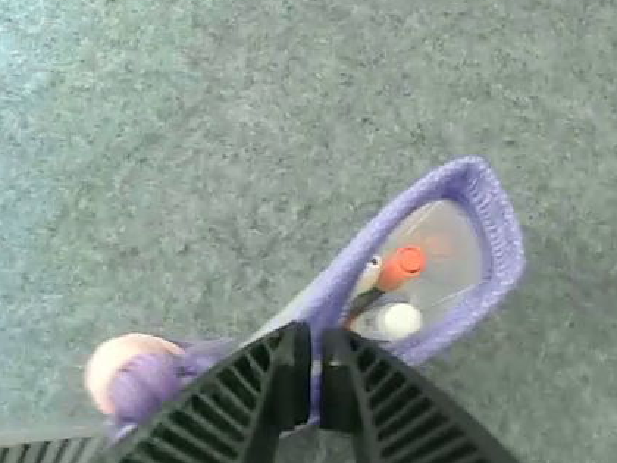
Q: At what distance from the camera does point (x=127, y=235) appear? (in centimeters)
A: approximately 36.4 cm
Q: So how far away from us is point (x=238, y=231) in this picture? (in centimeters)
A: approximately 35.6 cm
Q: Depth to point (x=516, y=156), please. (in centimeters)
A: approximately 34.6 cm
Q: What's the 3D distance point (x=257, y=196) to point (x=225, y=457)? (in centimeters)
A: approximately 27.0 cm
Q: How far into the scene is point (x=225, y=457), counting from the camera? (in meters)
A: approximately 0.095 m
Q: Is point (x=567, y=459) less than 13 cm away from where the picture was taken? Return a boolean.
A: false
